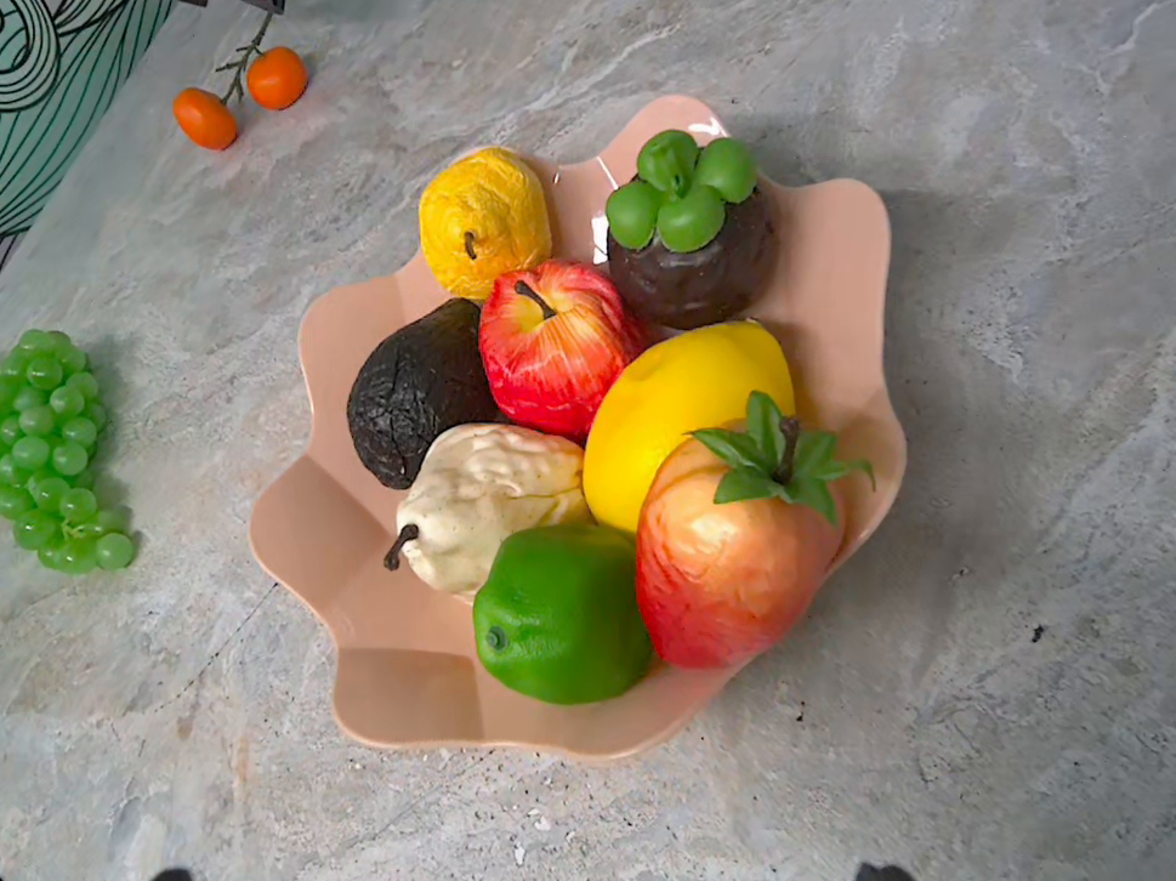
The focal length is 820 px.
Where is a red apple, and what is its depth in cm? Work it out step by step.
Pixel: (556, 327)
Opposite edges: (506, 413), (596, 272)
Size in pixels = sqrt((596 - 506)^2 + (413 - 272)^2) = 167 px
Actual size ≈ 5.9 cm
Distance = focal length * actual size / size in pixels = 820 * 5.9 / 167 = 29.0 cm
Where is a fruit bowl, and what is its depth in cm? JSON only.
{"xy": [419, 695], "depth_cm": 28.0}
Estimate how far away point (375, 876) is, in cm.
31.2
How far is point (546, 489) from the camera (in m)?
0.283
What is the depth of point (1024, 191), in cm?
31.8
